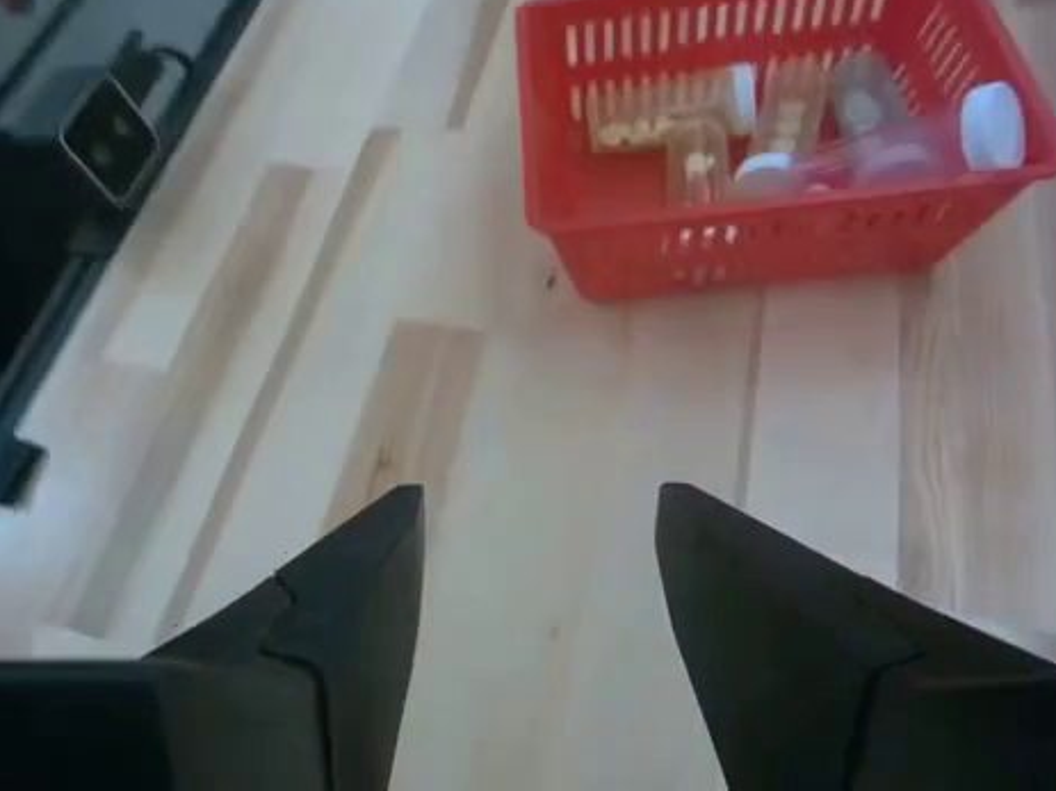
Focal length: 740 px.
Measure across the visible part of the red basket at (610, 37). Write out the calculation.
Actual span ≈ 15.6 cm
Edges: (522, 151), (1042, 97)
Span in pixels = √((1042 - 522)² + (151 - 97)²) = 523 px
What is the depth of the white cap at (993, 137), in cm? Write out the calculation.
Actual span ≈ 2.6 cm
Edges: (993, 83), (993, 169)
Span in pixels = 169 - 83 = 86 px
Depth = focal length × actual span / span in pixels = 740 × 2.6 / 86 = 22.4 cm
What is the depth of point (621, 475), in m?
0.252
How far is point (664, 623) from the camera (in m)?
0.228
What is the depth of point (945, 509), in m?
0.225
